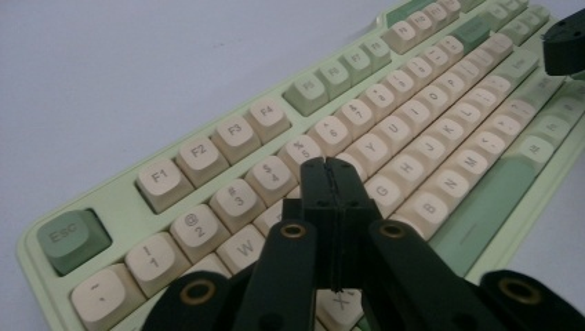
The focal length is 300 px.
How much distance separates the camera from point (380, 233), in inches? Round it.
approximately 3in

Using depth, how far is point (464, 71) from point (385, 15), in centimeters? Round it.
approximately 7cm

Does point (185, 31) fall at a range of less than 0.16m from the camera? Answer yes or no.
no

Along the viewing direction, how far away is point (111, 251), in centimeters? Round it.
approximately 11cm

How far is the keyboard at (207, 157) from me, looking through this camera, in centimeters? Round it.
approximately 13cm

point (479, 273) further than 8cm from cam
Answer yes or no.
yes

